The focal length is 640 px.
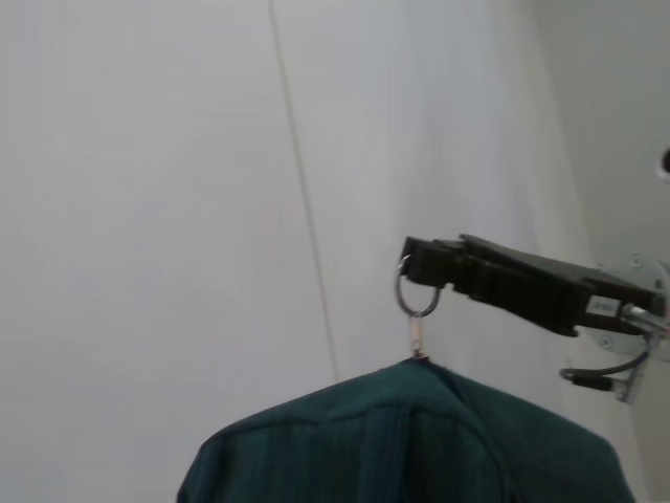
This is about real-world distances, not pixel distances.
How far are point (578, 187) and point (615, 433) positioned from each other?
580mm

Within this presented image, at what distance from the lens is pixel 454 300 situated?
93.6 centimetres

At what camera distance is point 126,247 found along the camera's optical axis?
519mm

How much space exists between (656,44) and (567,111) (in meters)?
0.235

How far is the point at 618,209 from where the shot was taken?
1.514m

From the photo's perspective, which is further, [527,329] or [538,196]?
[538,196]

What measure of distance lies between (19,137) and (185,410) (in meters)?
0.247

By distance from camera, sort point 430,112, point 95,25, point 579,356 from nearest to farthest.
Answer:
point 95,25 < point 430,112 < point 579,356

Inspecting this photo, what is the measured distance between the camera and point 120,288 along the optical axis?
1.661 feet

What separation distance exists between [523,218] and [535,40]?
0.552 meters

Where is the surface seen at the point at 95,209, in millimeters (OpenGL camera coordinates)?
(-183, 36, -505)

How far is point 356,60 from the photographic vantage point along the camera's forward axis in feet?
2.851

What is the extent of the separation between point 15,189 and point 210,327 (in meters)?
0.197

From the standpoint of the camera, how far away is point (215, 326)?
0.574m

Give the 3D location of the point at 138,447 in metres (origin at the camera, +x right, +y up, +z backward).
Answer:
(-0.145, -0.148, -0.490)

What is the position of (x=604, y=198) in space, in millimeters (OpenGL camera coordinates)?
(658, 133, -1533)

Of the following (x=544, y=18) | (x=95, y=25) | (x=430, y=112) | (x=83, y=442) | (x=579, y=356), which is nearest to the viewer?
(x=83, y=442)

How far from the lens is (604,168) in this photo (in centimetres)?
153.2

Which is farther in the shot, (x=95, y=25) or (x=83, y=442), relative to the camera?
(x=95, y=25)

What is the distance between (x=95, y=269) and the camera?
0.493m

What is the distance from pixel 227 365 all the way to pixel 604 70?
1323 mm

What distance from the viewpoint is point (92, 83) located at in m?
0.529

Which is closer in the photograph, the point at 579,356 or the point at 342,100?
the point at 342,100
